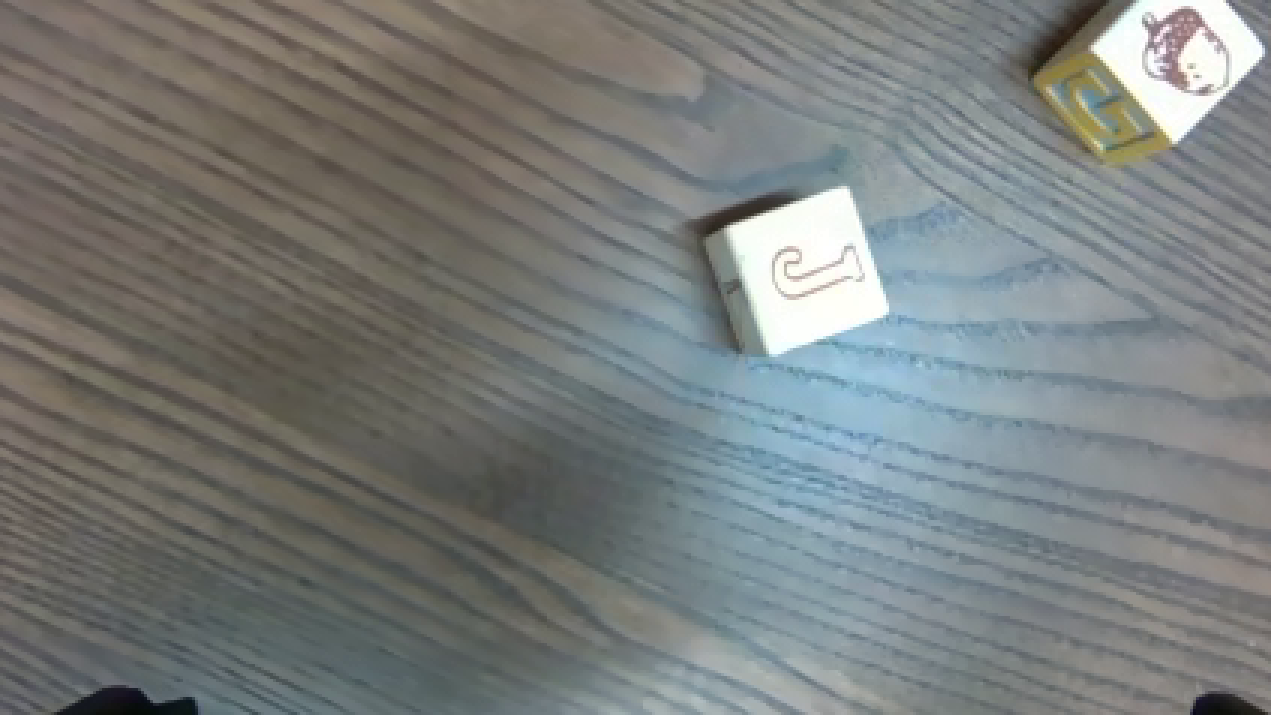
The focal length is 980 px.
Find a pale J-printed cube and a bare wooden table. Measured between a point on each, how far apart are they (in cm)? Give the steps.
Pale J-printed cube: pixel (794, 274), depth ≈ 21.3 cm
Bare wooden table: pixel (286, 313), depth ≈ 23.2 cm
Offset in the image plane ≈ 11.8 cm
Depth offset = 23.2 - 21.3 = 1.9 cm
Total distance = sqrt(offset in the image plane^2 + depth offset^2) = sqrt(11.8^2 + 1.9^2) = 12.0 cm
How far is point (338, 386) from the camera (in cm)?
23.4
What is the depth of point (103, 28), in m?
0.224
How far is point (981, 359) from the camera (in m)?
0.249
